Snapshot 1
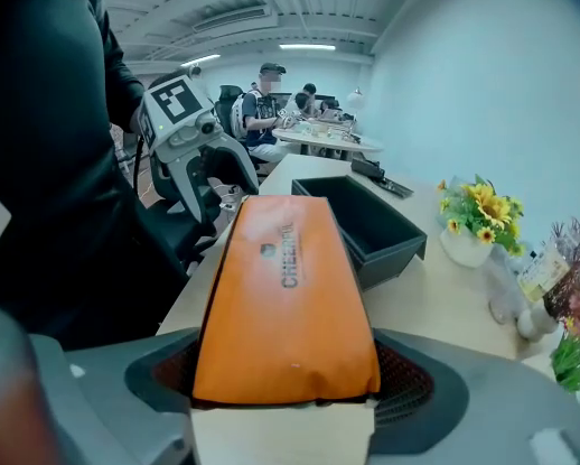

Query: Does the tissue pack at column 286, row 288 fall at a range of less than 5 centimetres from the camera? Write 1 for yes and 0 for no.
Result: 0
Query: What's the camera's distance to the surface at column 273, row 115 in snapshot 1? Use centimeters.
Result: 163.1 centimetres.
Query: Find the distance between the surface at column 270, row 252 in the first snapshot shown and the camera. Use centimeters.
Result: 10.7 centimetres.
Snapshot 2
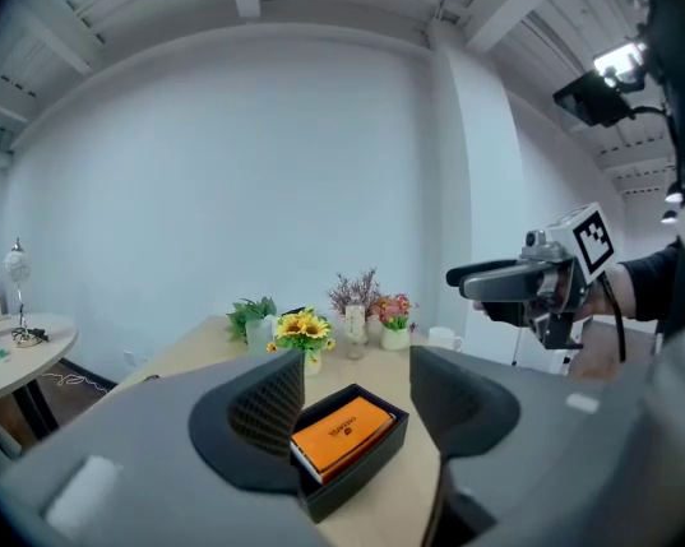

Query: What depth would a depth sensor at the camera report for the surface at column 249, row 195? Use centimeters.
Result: 95.7 centimetres.
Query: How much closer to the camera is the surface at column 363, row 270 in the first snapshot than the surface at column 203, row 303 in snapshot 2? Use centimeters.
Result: 82.6 centimetres.
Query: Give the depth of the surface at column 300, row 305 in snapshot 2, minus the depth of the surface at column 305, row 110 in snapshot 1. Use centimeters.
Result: -180.0 centimetres.
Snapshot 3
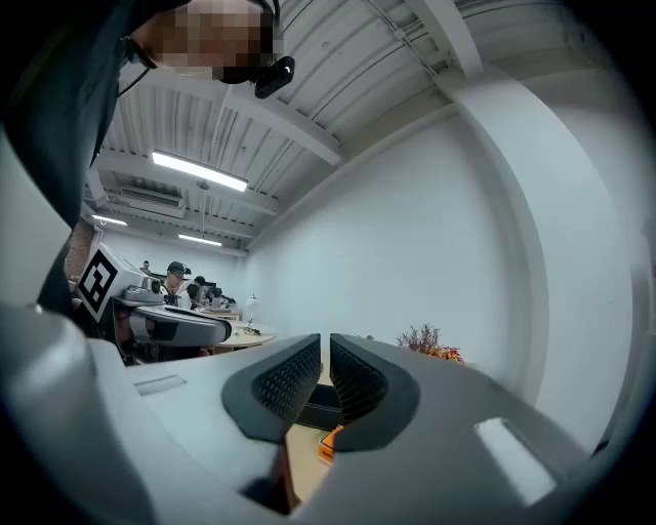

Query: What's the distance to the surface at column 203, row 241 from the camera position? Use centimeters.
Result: 375.0 centimetres.
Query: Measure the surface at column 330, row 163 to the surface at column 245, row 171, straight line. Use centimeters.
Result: 146.8 centimetres.
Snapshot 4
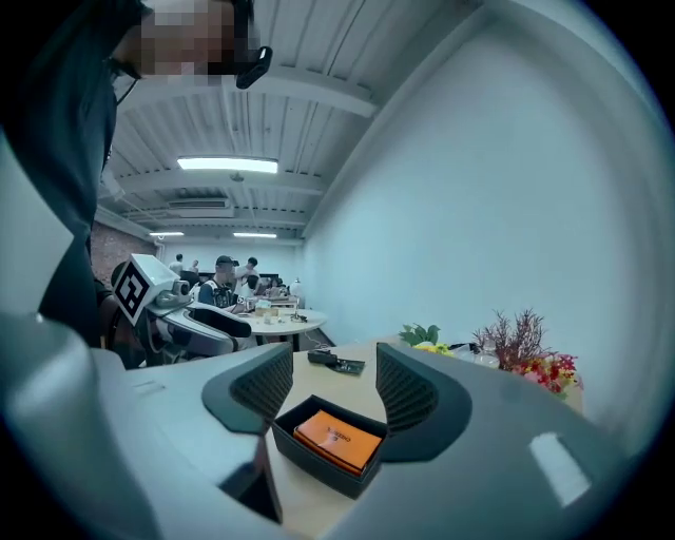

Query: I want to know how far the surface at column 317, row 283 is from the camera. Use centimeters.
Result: 345.5 centimetres.
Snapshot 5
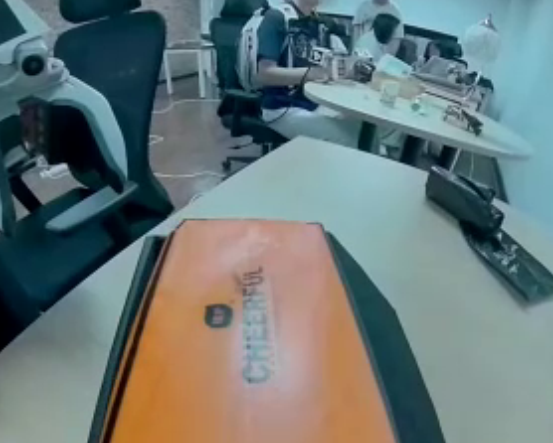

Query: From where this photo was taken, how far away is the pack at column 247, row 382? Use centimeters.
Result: 8.4 centimetres.
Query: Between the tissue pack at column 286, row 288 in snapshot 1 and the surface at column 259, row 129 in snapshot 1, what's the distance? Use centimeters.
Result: 195.2 centimetres.
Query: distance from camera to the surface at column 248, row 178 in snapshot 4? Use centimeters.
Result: 222.9 centimetres.
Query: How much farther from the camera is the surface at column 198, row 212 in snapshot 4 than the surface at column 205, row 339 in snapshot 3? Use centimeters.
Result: 288.3 centimetres.
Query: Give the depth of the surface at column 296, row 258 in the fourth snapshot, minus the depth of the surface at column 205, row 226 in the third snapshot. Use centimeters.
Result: 149.3 centimetres.
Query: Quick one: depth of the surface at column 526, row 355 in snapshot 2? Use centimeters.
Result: 103.9 centimetres.
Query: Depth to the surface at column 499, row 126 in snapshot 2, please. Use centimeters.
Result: 81.5 centimetres.
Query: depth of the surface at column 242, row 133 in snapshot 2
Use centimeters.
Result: 89.0 centimetres.
